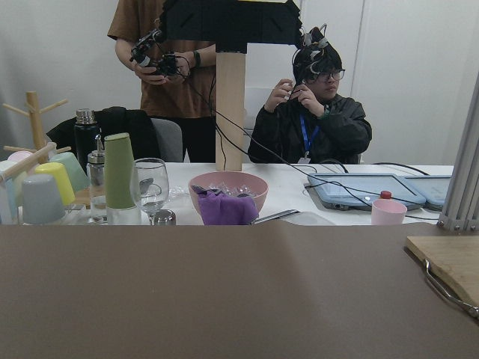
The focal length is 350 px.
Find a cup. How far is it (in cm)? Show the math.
Pixel: (388, 211)
Edge pixels: (371, 211), (406, 211)
Apparent size = 406 - 371 = 35 px
Physical size ≈ 8.0 cm
Distance from the camera = focal length * physical size / apparent size = 350 * 8.0 / 35 = 80.0 cm
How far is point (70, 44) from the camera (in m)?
2.224
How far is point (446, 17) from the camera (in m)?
2.408
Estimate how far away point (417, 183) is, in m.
1.110
